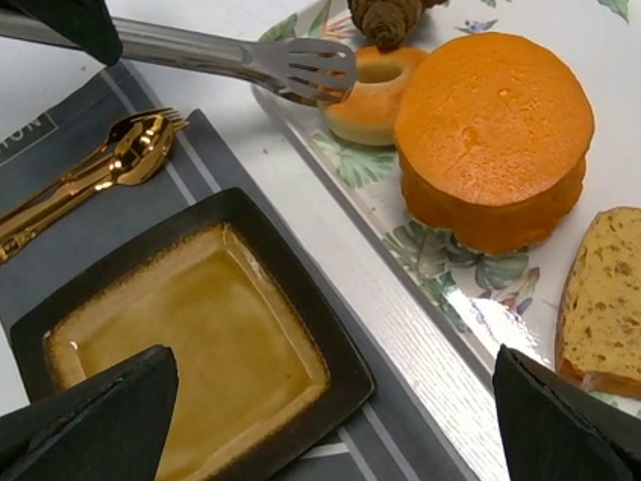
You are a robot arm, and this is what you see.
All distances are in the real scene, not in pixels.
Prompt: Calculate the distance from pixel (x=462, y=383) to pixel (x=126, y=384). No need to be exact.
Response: 29 centimetres.

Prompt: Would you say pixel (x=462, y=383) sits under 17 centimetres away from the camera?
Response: No.

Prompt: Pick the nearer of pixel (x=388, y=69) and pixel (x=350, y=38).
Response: Pixel (x=388, y=69).

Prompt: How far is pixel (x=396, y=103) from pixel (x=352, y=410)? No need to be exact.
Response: 22 centimetres.

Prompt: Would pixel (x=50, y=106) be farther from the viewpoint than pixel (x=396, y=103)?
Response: Yes.

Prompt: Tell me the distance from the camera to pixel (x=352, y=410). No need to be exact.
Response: 35 centimetres.

